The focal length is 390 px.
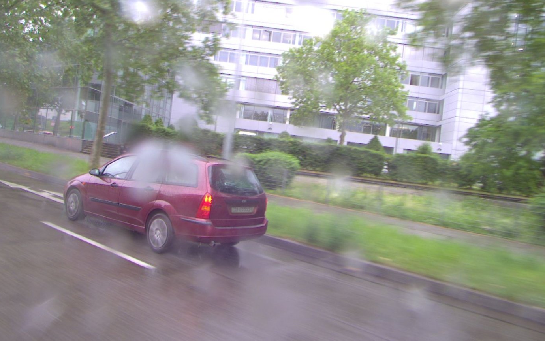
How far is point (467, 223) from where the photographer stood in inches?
585

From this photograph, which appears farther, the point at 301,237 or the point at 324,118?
the point at 324,118

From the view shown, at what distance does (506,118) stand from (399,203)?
8.70m

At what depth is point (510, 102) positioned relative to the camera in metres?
19.4

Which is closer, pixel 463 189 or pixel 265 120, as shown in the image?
pixel 463 189

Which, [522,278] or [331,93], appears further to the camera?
[331,93]

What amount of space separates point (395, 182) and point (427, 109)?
3550cm

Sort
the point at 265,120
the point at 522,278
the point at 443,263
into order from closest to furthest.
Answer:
the point at 522,278
the point at 443,263
the point at 265,120

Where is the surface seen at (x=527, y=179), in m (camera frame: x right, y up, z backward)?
(14.52, -0.51, -21.83)

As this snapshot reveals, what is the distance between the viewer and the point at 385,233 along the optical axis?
9.71 meters

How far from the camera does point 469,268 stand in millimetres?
6741

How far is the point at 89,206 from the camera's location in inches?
282

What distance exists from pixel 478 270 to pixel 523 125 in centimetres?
1541

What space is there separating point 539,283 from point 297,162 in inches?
633

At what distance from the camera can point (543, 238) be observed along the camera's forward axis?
1362cm

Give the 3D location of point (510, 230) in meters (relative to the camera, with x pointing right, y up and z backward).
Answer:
(8.64, -2.11, -13.97)

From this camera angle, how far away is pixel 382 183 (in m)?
25.2

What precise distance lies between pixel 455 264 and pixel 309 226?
278cm

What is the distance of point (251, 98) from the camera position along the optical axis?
5756 cm

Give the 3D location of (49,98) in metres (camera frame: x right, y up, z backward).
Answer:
(-15.35, 4.78, -27.19)

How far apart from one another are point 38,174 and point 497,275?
14.5 m

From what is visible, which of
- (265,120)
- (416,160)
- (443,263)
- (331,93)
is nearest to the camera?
(443,263)

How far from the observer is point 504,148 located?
1828cm
